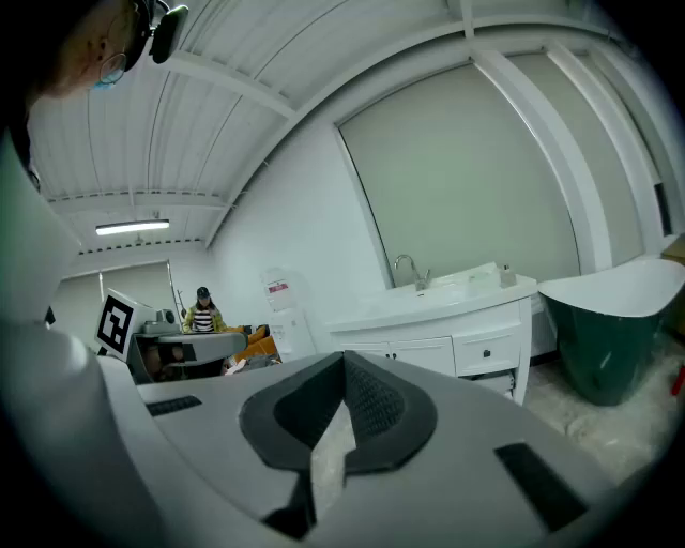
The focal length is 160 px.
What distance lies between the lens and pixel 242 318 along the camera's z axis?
113.59 inches

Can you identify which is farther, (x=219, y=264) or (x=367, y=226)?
(x=219, y=264)

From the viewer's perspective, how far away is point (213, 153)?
1406 millimetres

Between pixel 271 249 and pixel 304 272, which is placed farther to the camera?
pixel 271 249

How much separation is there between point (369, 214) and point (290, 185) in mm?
991

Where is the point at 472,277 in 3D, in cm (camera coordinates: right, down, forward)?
(79.2, 3.2, 84.3)

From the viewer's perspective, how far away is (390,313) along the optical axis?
0.756 metres

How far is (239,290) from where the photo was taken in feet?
8.953

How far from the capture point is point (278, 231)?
183.8 cm

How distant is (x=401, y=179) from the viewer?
1.191m

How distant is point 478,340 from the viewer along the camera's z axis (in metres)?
0.525

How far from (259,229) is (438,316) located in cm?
227.9

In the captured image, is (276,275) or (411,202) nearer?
(411,202)

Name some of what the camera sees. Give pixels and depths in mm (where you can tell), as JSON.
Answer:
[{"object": "tap", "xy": [422, 283], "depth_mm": 1022}, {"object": "small bottle", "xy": [505, 275]}]

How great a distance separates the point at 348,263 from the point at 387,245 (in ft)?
1.224

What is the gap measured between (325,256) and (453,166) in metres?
1.316

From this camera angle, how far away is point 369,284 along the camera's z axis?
1.307 meters

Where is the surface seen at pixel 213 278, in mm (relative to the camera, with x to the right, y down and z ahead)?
(-3261, 156, 3407)
